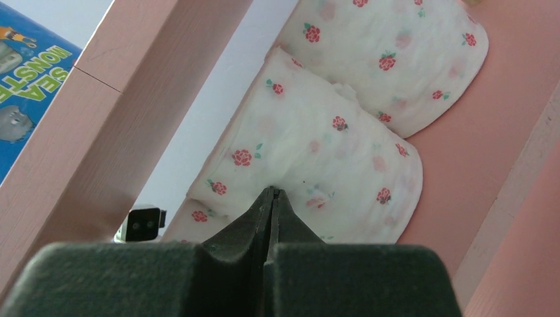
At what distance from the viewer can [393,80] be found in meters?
0.179

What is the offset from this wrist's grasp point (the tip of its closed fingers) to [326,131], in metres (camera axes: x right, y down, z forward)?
(0.028, -0.032, 0.003)

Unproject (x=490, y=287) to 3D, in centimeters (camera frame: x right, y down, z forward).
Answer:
(19.2, 12.2, 26.6)

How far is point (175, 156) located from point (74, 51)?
18.04 inches

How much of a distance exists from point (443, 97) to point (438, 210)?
0.076 metres

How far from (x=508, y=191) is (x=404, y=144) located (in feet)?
0.207

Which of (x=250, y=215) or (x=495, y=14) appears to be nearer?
(x=250, y=215)

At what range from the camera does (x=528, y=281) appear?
0.243 meters

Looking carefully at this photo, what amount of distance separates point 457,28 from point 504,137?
77 mm

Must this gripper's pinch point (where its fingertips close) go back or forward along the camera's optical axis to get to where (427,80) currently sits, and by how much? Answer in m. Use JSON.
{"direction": "forward", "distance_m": 0.029}

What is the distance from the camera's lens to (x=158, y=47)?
99 mm

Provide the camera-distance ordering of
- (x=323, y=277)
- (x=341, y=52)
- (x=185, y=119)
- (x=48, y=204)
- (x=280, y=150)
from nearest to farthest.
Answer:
(x=323, y=277) < (x=48, y=204) < (x=280, y=150) < (x=341, y=52) < (x=185, y=119)

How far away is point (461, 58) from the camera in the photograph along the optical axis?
6.90 inches

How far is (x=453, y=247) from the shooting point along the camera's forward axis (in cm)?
13.3

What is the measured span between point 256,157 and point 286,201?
0.111 feet

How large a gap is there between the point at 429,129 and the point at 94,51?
7.42 inches

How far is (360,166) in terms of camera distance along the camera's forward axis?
0.157m

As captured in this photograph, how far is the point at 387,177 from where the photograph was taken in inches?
6.35

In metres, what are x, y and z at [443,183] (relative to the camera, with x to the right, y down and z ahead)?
(0.088, 0.015, 0.158)

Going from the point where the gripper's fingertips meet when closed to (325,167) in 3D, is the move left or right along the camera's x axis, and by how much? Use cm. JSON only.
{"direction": "right", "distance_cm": 2.7}

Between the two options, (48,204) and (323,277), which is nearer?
(323,277)

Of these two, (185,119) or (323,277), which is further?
(185,119)

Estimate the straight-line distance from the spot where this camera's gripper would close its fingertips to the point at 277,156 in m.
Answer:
0.020

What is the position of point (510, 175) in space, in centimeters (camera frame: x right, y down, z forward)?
(10.1, 0.8, 12.7)

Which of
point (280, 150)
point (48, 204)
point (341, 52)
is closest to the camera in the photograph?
point (48, 204)

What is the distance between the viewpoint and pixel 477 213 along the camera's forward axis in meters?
0.131

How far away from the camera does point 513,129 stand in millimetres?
137
